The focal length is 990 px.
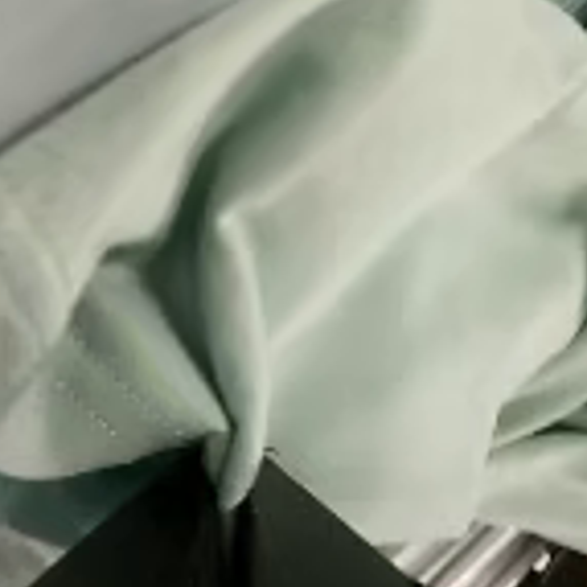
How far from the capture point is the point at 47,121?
0.124m

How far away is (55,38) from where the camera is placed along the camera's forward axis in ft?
0.388

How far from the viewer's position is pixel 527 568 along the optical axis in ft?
2.079

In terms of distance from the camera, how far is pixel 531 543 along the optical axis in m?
0.617

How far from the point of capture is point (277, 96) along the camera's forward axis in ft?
0.450

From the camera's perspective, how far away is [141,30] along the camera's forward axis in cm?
12.8

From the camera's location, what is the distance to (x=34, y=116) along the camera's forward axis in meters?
0.122

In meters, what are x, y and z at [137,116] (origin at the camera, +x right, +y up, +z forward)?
(-0.019, 0.022, 0.123)

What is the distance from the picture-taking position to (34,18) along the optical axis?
0.114 metres

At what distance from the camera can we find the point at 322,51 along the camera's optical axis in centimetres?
13.8
